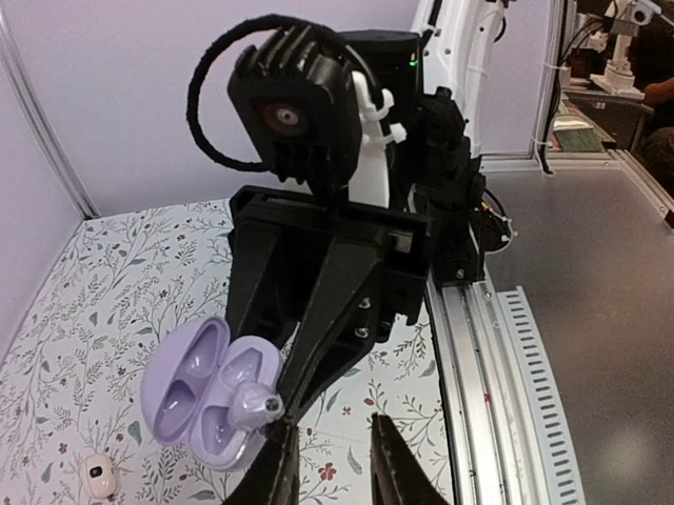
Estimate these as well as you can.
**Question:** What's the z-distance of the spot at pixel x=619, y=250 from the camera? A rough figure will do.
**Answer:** 445 mm.

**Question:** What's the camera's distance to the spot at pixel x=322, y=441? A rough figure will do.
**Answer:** 330 mm.

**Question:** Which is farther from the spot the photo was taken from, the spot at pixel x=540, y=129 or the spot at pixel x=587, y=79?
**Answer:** The spot at pixel x=587, y=79.

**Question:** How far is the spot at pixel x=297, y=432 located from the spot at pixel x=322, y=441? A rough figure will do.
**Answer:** 284 mm.

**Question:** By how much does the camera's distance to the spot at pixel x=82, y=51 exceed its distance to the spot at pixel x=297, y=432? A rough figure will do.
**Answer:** 403 mm.

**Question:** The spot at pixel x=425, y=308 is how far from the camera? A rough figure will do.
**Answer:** 435 mm.

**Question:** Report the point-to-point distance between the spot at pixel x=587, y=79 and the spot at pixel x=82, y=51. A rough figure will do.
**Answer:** 1418 mm.

